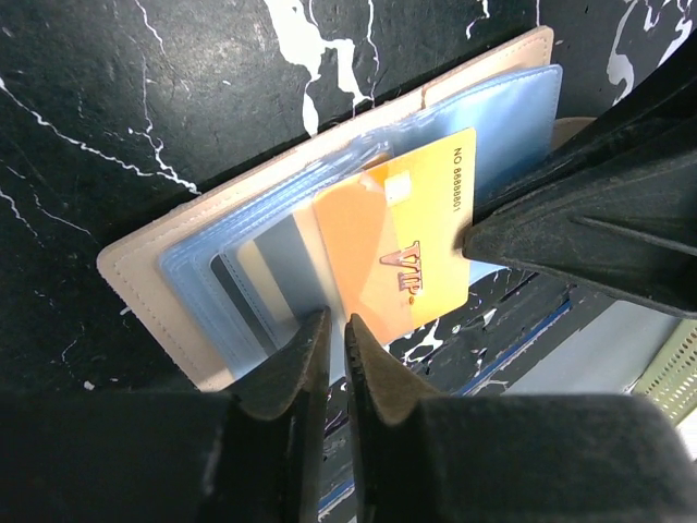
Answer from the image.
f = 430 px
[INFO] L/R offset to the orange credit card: Right 1.9 cm
